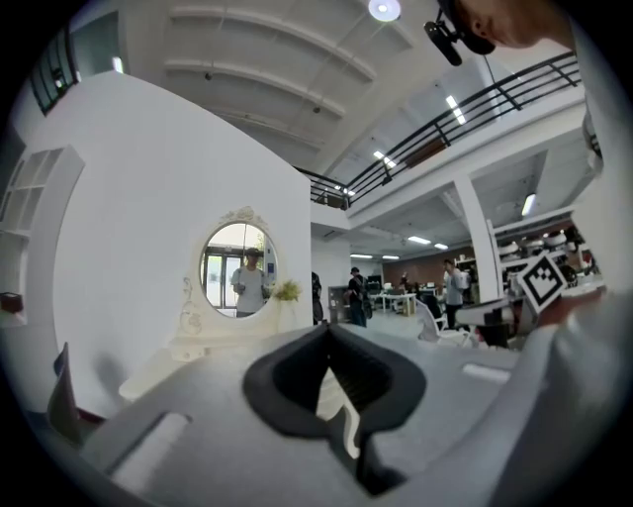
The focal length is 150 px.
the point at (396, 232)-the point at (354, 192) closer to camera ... point at (354, 192)
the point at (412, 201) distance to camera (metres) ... 2.43
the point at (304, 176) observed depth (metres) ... 1.37
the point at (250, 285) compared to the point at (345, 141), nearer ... point at (250, 285)
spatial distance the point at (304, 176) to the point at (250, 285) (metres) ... 1.10
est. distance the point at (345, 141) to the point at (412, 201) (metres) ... 3.03
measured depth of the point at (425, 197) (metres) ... 2.27
